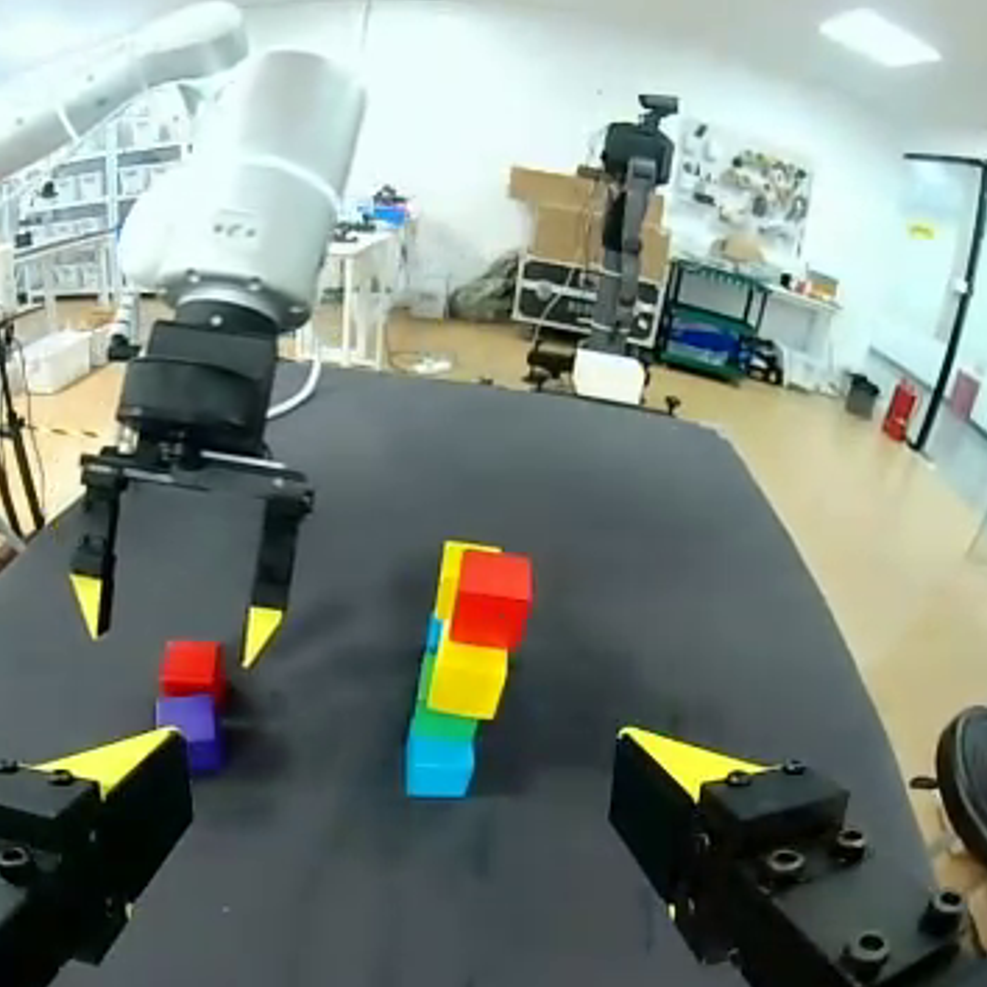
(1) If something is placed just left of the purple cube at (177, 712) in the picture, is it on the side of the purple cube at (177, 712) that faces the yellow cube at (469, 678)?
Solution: no
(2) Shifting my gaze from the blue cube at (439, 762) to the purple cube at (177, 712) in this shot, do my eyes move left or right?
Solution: left
